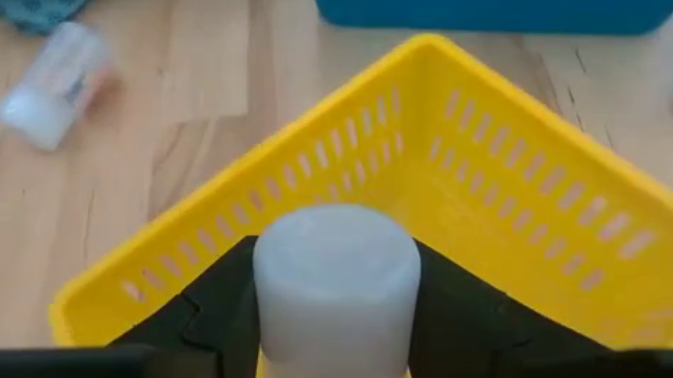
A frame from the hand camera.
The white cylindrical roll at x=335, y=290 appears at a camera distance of 8.1 cm.
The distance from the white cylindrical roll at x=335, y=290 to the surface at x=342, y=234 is 1.5 cm.
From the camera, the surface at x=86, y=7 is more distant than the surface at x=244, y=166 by 13.0 cm.
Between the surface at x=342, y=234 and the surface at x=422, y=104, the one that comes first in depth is the surface at x=342, y=234.
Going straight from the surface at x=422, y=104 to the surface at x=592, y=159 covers 6.2 cm.
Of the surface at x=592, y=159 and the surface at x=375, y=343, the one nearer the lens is the surface at x=375, y=343.
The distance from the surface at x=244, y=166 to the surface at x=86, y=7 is 21.2 cm.
